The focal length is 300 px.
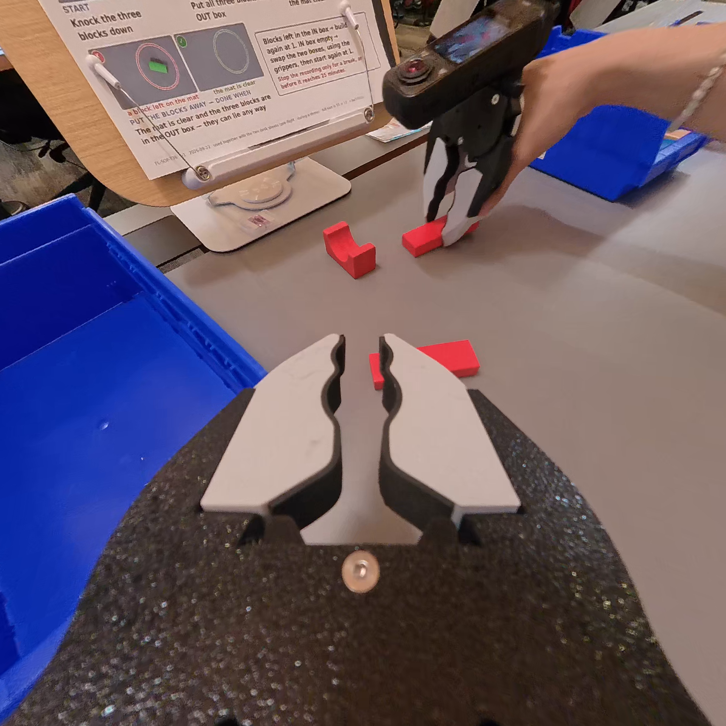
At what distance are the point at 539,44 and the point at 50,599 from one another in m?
0.49

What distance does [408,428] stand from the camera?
8.0 cm

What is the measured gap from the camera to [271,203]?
419 mm

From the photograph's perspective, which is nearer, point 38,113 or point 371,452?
point 371,452

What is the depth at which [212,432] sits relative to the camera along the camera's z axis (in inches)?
3.11

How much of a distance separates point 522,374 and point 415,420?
0.732ft

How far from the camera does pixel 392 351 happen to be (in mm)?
112

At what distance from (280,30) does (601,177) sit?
1.318 feet

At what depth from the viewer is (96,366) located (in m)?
0.29

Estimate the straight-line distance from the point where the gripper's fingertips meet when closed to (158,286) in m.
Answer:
0.17

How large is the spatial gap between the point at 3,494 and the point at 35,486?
22mm

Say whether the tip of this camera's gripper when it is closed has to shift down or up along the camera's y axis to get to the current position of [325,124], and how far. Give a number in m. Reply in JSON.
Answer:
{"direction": "up", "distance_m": 0.232}

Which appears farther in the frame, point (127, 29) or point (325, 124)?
point (325, 124)

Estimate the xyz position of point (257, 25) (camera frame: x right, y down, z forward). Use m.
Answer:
(-0.094, -0.300, 0.271)

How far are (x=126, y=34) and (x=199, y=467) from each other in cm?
34.8

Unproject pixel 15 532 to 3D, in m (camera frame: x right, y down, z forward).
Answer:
(-0.242, 0.118, 0.212)

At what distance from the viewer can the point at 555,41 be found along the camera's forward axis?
47.8cm

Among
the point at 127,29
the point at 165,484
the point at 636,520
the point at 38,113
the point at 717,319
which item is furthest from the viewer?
the point at 38,113

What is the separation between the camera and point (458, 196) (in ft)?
1.00

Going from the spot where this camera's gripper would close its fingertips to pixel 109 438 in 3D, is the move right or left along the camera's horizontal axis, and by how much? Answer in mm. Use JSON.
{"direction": "left", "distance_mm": 205}

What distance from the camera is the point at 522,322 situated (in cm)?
29.9

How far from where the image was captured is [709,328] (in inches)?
11.21

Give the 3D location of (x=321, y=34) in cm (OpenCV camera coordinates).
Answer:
(-4.1, -32.2, 29.8)

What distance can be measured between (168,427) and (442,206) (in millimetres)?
406

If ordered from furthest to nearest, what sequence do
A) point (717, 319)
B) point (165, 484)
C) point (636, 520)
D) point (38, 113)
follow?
point (38, 113) → point (717, 319) → point (636, 520) → point (165, 484)

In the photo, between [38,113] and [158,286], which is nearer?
[158,286]

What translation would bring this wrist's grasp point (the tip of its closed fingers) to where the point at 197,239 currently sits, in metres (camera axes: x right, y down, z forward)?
(-0.213, -0.148, 0.249)
